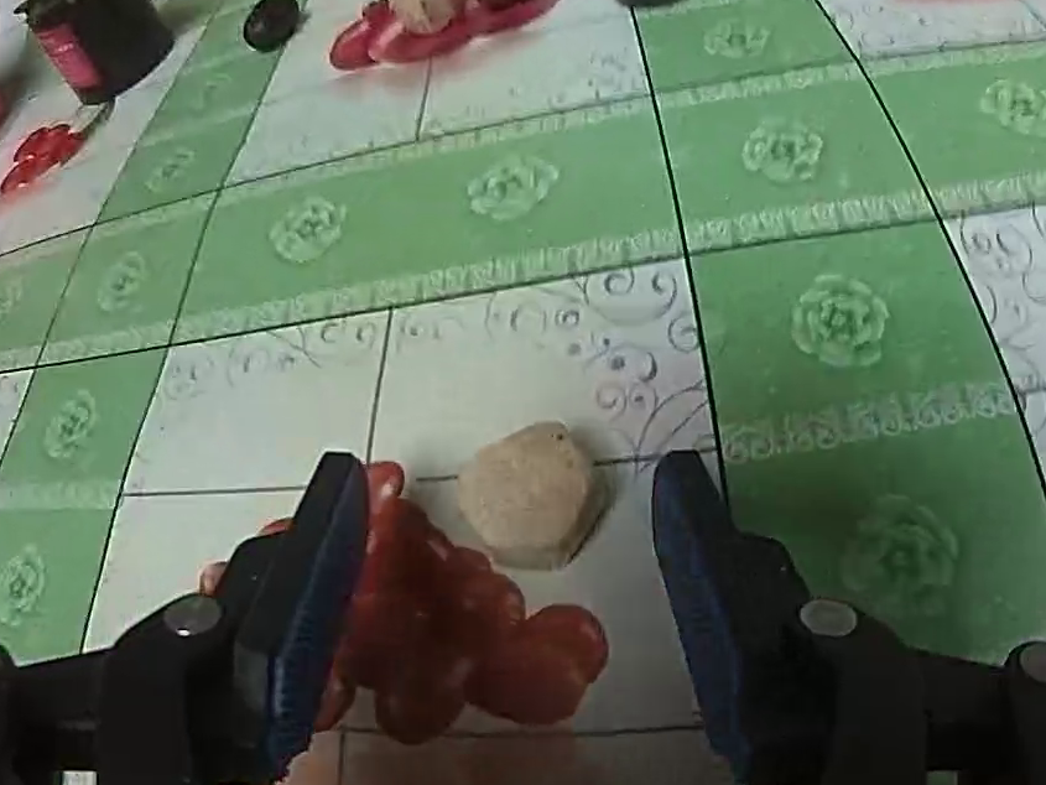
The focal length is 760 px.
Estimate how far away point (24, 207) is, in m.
0.277
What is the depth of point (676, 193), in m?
0.173
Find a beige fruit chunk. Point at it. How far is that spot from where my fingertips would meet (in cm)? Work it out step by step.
Where the fingertips would meet: at (512, 493), depth ≈ 12.9 cm
Beige fruit chunk: at (530, 492), depth ≈ 12.0 cm
Forward = object depth − fingertip depth = 12.0 − 12.9 = -0.9 cm
Right of the fingertips ≈ 0.3 cm
Down from the fingertips ≈ -0.3 cm
Total distance = √(forward² + right² + down²) = √((-0.9)² + 0.3² + (-0.3)²) = 1.0 cm
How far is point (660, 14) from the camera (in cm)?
22.5
